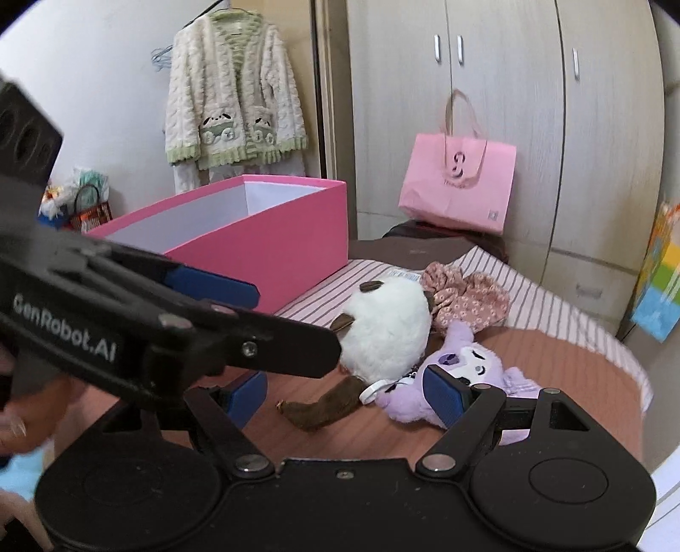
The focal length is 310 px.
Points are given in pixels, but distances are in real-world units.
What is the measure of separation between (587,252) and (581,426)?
3.281 feet

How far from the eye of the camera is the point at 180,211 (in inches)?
15.25

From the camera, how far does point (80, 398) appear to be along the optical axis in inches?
8.18

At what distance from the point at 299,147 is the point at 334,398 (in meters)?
1.130

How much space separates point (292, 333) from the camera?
0.105 m

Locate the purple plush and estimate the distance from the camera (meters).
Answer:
(405, 403), 0.184 meters

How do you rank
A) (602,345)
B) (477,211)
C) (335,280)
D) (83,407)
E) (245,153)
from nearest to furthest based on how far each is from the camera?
1. (83,407)
2. (602,345)
3. (335,280)
4. (477,211)
5. (245,153)

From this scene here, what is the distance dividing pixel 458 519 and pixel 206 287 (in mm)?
158

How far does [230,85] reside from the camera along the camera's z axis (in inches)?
34.61

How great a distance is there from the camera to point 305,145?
1.134 meters

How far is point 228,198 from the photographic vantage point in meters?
0.448

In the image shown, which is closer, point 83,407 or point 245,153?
point 83,407

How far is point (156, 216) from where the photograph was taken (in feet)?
1.173

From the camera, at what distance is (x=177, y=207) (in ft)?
1.253

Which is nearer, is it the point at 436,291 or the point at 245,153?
the point at 436,291

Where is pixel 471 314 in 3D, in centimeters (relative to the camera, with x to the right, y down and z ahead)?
(11.0, 1.3, 26.0)

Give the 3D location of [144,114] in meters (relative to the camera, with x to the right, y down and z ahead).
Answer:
(-0.981, -0.910, 1.124)

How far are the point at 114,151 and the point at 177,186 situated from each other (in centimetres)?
58.5
